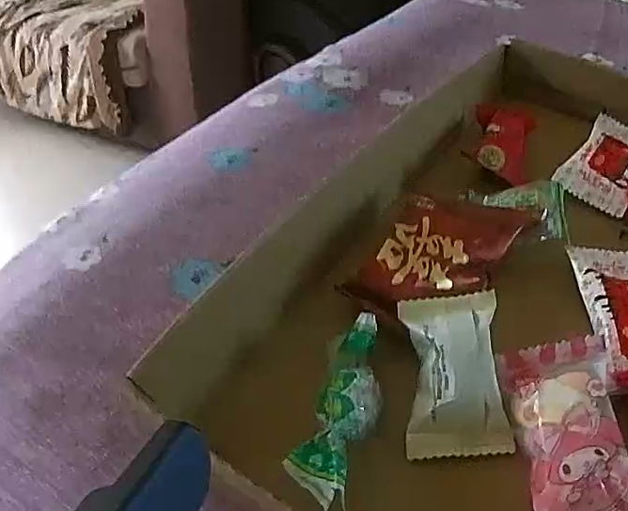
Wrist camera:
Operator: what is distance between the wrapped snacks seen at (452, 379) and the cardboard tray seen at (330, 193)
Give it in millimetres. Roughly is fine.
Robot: 91
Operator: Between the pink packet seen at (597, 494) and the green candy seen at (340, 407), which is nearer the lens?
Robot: pink packet
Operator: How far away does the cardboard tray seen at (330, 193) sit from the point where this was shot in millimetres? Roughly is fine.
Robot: 229
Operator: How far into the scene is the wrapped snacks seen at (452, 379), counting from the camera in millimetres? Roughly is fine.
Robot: 177
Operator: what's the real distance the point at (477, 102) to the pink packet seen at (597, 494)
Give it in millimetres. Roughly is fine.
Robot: 237
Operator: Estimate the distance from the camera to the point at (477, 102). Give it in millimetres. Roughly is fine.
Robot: 317
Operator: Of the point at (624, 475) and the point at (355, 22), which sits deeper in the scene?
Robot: point at (355, 22)
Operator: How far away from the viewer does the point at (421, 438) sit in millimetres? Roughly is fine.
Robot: 177
